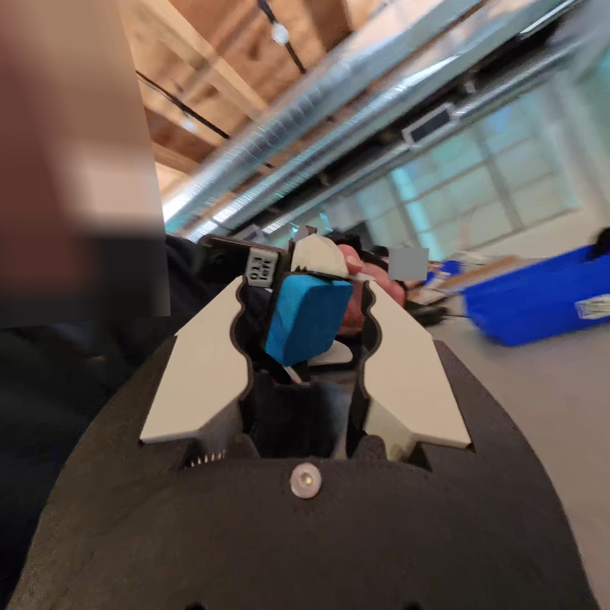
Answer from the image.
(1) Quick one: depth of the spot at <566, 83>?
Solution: ~3629 mm.
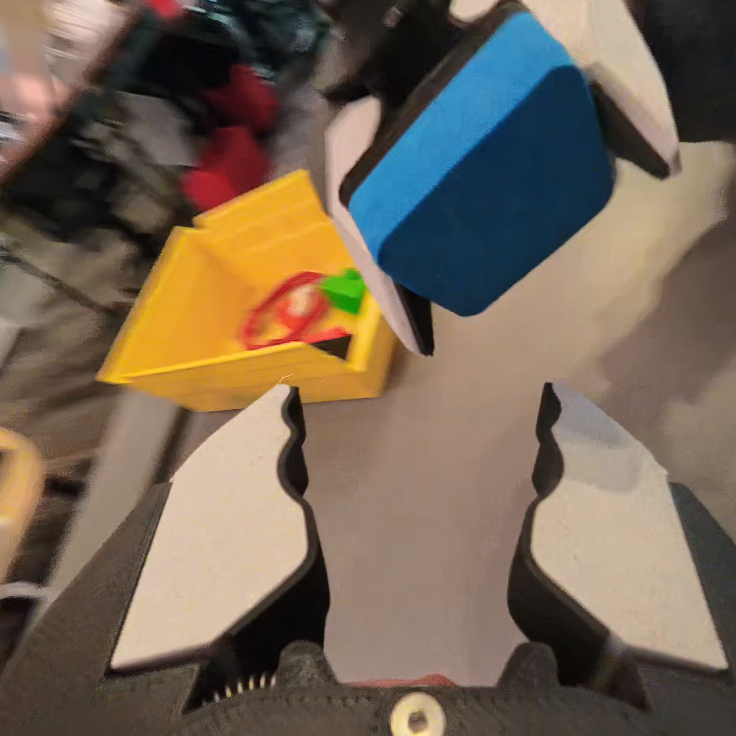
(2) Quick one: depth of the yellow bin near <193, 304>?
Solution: ~565 mm.
